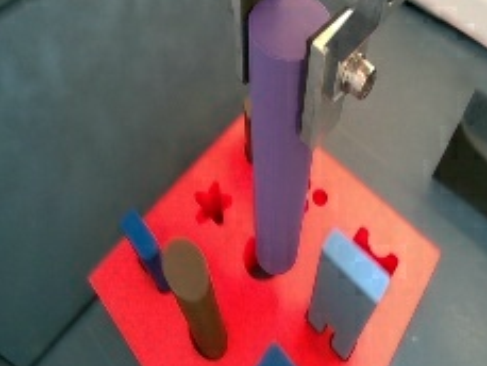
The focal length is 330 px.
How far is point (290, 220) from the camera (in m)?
0.188
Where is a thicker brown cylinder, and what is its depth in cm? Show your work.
Position in the image: (183, 264)
Endpoints: (182, 305), (213, 292)
Span in the image = sqrt((213 - 182)**2 + (305 - 292)**2) = 34 px
Physical span ~ 1.9 cm
Depth = focal length * physical span / span in the image = 330 * 1.9 / 34 = 18.4 cm
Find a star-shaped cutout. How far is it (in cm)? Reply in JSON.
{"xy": [211, 203], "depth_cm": 35.0}
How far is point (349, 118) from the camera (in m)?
0.451
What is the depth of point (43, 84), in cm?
31.3
